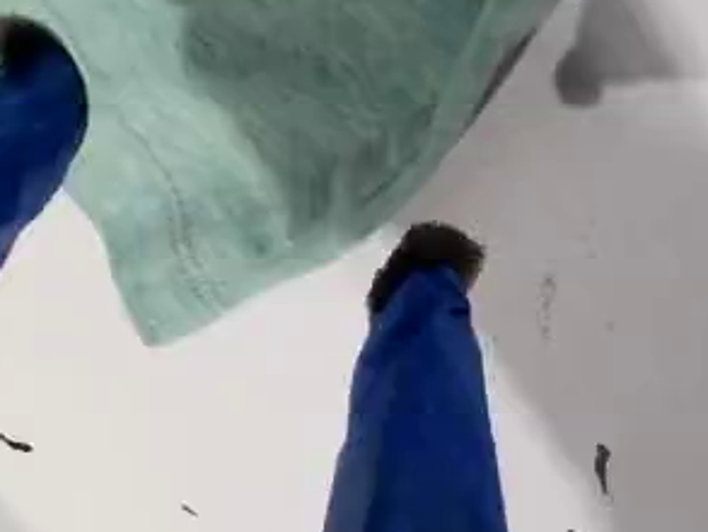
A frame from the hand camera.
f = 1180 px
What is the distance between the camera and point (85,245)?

8.5 in.

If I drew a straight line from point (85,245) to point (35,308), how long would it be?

0.9 in.

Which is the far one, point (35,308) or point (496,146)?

Point (35,308).

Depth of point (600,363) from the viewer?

7.0 in.

